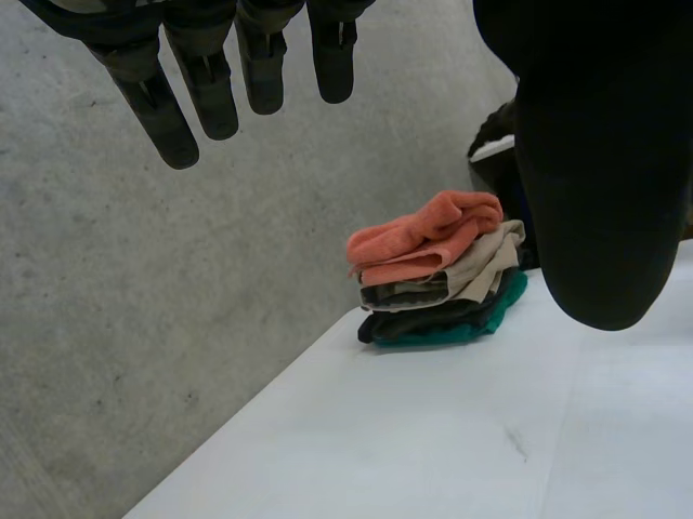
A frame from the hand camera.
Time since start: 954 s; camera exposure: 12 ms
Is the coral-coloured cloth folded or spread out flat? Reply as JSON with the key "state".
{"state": "folded"}

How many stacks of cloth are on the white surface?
There is one stack of cloth.

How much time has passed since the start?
954 s have passed since the start.

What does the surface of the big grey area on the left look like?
mottled, with small dark specks

Is the orange cloth located at (428,239) at less than 100 cm from the camera?
yes

Could you estimate how far the surface at (203,336) is from the camera?
73.0 cm

